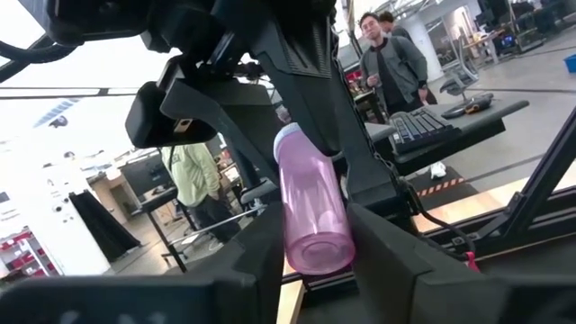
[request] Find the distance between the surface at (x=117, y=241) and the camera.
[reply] Approx. 513cm
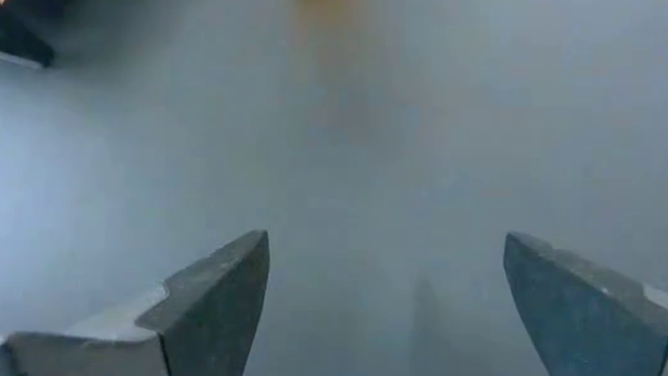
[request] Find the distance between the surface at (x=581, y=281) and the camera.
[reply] Approx. 7cm
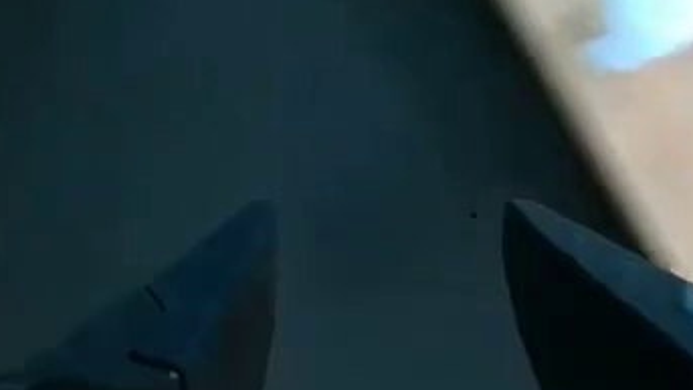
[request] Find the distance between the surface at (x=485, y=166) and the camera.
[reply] Approx. 32cm
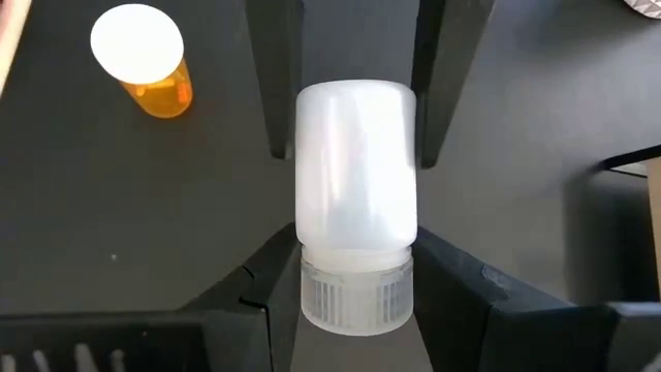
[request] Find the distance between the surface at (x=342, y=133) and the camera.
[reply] Approx. 8cm
